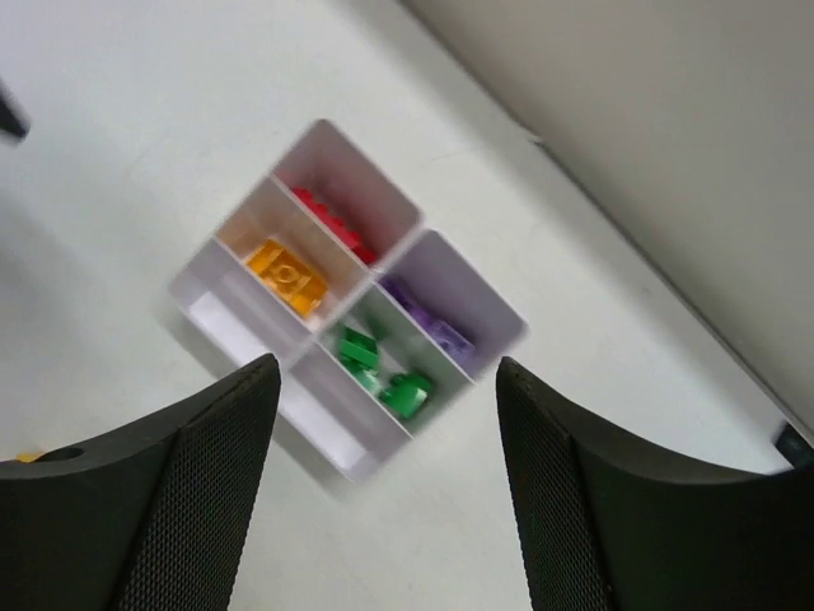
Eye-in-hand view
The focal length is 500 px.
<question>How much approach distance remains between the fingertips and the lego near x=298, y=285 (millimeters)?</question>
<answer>Around 181 mm.</answer>
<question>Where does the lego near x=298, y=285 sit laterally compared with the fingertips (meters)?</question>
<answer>Left by 0.080 m.</answer>
